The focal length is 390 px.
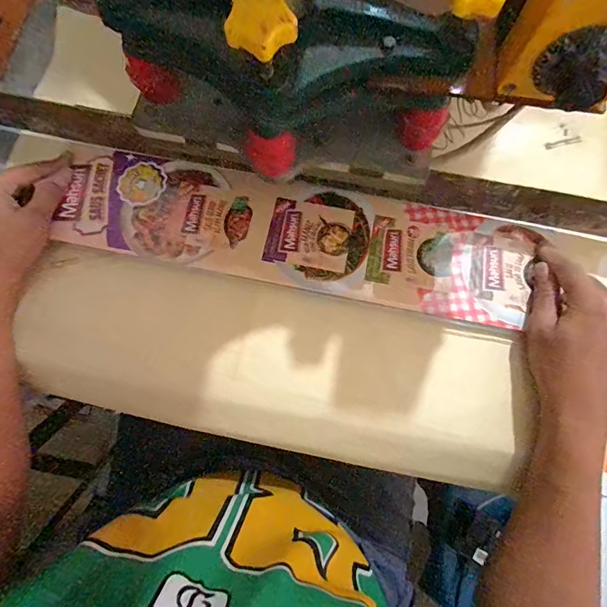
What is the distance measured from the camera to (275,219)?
420 mm

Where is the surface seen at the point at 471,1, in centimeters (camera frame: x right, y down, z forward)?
(9.1, -16.4, 21.0)

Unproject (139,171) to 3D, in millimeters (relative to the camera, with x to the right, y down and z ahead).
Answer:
(-187, -150, 439)

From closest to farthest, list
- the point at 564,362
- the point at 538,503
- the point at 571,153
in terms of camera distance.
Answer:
the point at 564,362, the point at 538,503, the point at 571,153

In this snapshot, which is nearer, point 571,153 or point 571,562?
point 571,562

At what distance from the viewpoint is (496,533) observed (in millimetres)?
405

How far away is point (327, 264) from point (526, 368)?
220mm

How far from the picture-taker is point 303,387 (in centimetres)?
39.3

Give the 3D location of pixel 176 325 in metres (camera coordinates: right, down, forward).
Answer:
(-0.132, 0.023, 0.402)

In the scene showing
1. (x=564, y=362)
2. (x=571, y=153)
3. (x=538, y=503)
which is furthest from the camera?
(x=571, y=153)

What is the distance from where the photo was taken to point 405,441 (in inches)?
15.12

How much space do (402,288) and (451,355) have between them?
0.275 ft

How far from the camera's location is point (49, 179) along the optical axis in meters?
0.416

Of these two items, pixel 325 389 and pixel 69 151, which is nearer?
pixel 325 389

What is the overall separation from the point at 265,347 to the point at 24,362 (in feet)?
0.842

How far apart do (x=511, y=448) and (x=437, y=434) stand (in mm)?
70

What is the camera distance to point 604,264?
0.415 metres

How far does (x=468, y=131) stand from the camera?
34.7 cm

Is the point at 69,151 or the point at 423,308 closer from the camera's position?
the point at 423,308

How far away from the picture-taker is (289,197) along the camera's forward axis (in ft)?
1.402

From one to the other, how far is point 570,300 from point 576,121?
8.44 inches

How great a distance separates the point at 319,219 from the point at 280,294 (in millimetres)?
93

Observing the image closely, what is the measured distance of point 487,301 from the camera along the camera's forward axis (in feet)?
1.296
